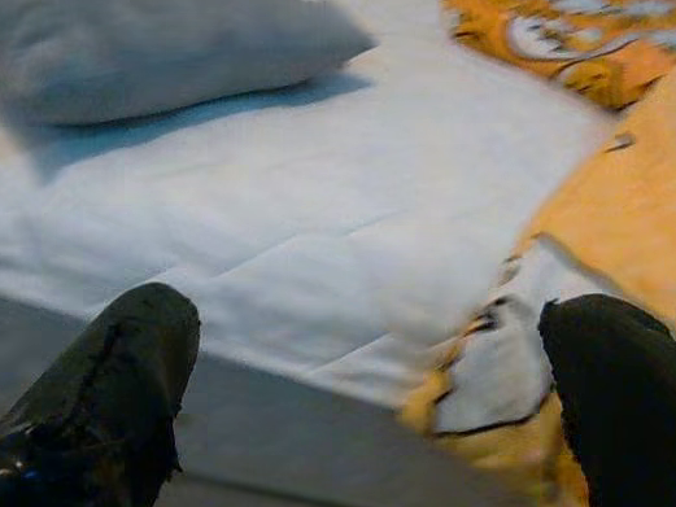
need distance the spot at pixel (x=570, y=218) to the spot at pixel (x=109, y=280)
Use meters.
0.37 meters
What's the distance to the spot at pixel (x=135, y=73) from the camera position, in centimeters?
43 centimeters
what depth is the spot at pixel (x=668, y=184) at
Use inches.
18 inches
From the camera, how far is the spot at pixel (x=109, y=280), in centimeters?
40 centimeters
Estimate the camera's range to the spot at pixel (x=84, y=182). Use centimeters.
42 centimeters
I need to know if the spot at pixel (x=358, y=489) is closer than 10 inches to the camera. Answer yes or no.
No
